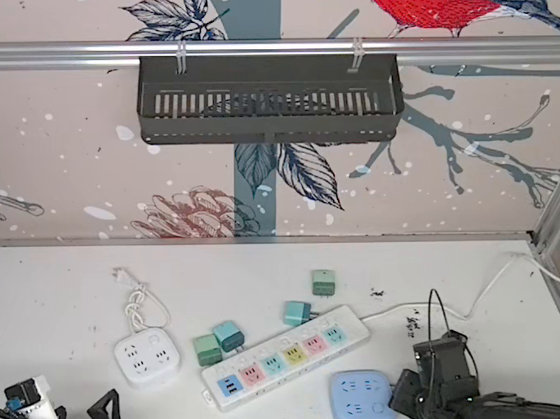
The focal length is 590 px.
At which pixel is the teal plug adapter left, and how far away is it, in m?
(230, 338), 1.051 m
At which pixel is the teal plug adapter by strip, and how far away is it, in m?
(295, 313), 1.090 m
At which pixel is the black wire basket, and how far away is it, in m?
(202, 103), 1.079 m
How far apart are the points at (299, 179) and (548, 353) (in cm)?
55.7
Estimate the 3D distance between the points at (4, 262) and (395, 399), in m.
0.81
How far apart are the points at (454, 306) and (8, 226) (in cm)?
90.8
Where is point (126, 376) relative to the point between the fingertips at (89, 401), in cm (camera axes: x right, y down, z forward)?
2.9, -1.6, 14.5
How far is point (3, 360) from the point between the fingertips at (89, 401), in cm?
27.1
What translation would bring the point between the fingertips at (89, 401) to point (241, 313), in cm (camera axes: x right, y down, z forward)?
22.5, -11.9, 24.5
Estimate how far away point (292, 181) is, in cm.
118.1
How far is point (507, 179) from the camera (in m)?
1.17
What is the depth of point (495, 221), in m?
1.24
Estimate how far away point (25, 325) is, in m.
1.11
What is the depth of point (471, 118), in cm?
107.3
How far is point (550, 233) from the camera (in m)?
1.23
